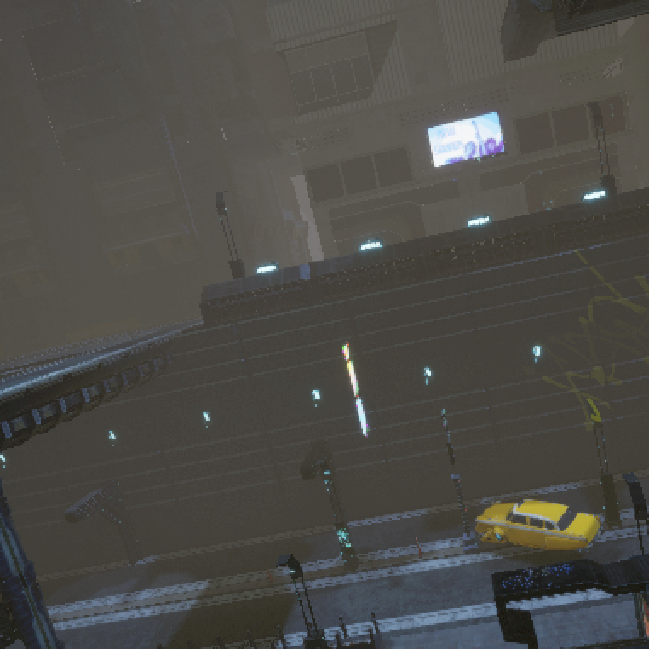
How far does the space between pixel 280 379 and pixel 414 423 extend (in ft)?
24.4

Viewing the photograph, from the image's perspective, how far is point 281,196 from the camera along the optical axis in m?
60.3

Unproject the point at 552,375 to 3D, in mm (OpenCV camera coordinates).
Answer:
(11691, 2627, 26162)

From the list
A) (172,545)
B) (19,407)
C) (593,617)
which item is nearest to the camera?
(593,617)

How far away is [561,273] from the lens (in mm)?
25330

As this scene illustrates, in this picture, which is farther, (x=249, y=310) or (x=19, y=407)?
(x=249, y=310)

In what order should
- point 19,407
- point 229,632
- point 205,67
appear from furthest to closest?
point 205,67, point 229,632, point 19,407

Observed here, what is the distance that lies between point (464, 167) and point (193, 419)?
1012 inches

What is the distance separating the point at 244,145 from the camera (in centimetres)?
4609

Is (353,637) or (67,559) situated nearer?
(353,637)

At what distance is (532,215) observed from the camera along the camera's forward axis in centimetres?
2634

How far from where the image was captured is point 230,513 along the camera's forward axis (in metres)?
31.3

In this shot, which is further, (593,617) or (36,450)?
(36,450)

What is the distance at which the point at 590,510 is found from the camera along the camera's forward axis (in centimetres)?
2371

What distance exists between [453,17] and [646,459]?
106 feet

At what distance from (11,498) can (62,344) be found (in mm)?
16771

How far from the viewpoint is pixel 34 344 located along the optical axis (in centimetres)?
4819

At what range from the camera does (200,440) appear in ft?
102

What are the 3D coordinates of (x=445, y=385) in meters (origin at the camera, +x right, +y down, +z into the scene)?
(6.41, 3.23, 27.56)

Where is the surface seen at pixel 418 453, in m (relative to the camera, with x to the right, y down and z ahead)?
(5.12, 6.94, 28.30)

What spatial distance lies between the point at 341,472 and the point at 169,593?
10067 mm

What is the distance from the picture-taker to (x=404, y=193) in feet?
135

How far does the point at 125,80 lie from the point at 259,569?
33574mm
